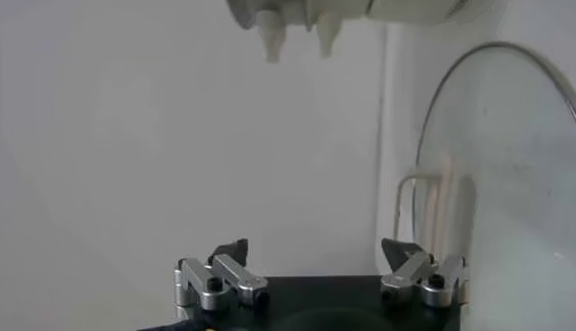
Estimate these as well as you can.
Q: Could you estimate how far pixel (572, 230) is from the camera? Measure in m.
A: 0.187 m
Q: how far away is pixel (375, 101) from the camera in this shot
Measure in m.
A: 0.671 m
Q: Estimate the camera's range to pixel (370, 269). Measure in m.
A: 0.738 m
